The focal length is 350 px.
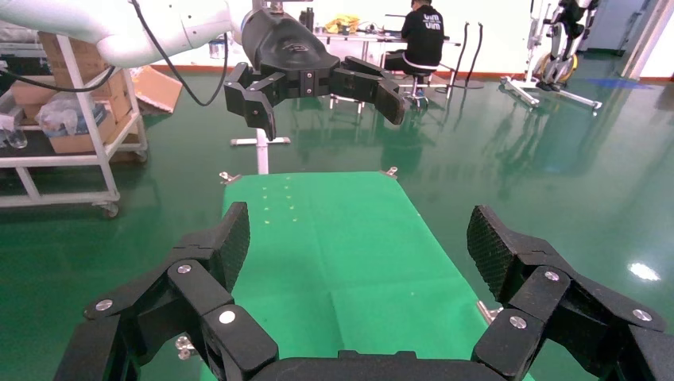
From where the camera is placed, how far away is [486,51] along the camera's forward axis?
4685 mm

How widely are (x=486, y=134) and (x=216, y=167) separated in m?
2.609

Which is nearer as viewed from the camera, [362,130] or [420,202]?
[420,202]

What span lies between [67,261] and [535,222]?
8.962 ft

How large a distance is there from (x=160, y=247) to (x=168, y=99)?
211.0 centimetres

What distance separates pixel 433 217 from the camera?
2.336 m

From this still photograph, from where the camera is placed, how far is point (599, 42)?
5303mm

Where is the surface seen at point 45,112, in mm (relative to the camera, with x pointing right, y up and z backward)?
(-1514, 424, -1769)

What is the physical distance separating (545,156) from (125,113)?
3398mm

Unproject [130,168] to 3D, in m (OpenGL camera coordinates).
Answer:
(-1.504, 0.185, -2.483)

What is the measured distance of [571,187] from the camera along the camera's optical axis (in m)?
2.683

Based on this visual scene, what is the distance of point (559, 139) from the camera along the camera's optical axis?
3.424 meters

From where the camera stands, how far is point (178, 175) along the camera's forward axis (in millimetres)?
2408

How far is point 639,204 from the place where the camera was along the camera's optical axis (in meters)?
2.505

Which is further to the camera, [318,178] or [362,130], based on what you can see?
[362,130]

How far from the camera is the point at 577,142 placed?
11.020 feet

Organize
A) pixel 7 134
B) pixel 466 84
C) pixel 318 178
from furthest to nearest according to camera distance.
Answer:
pixel 466 84
pixel 7 134
pixel 318 178

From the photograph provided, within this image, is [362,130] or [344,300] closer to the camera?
[344,300]

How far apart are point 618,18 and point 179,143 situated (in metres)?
6.321

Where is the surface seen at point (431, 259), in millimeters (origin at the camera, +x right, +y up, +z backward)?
(235, -168, -887)

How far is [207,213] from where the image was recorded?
80.66 inches

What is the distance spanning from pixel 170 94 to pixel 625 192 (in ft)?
13.391

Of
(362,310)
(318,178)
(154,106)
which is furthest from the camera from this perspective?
(154,106)
